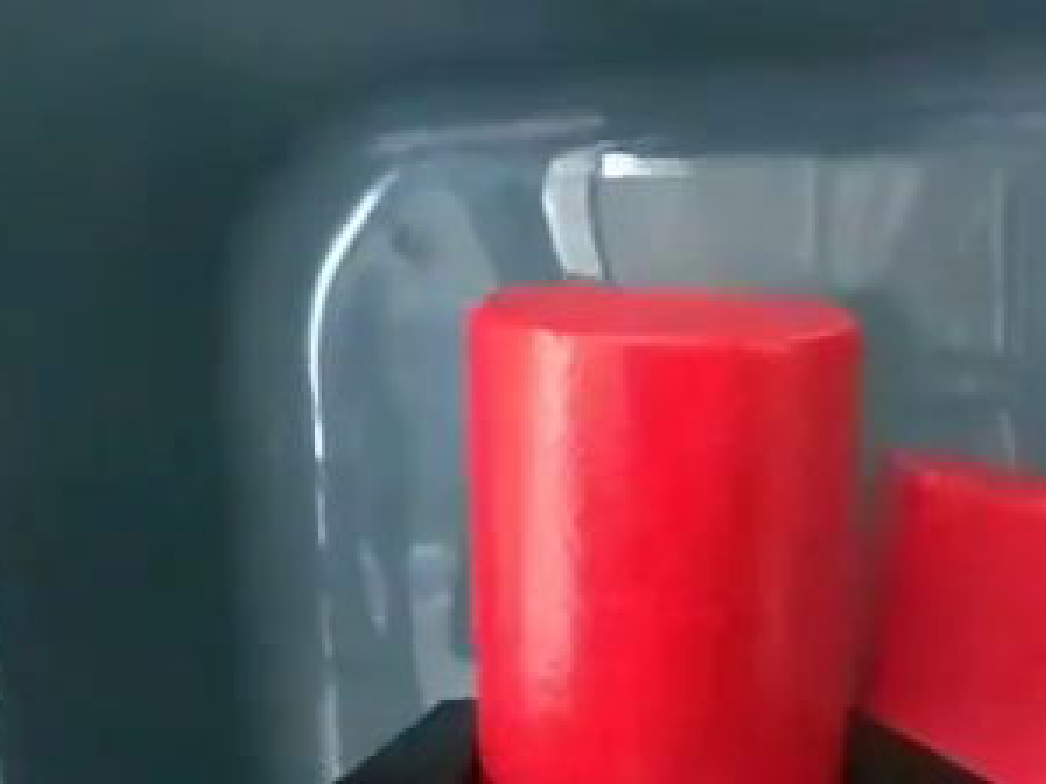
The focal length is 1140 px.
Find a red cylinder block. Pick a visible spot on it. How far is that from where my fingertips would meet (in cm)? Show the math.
Where the fingertips would meet: at (654, 754), depth ≈ 11.0 cm
Red cylinder block: at (659, 400), depth ≈ 7.5 cm
Forward = object depth − fingertip depth = 7.5 − 11.0 = -3.5 cm
Right of the fingertips ≈ -0.3 cm
Down from the fingertips ≈ -2.9 cm
Straight-line distance = √(forward² + right² + down²) = √((-3.5)² + (-0.3)² + (-2.9)²) = 4.6 cm
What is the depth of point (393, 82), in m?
0.13
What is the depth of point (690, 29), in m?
0.12
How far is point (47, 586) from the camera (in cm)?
11.8
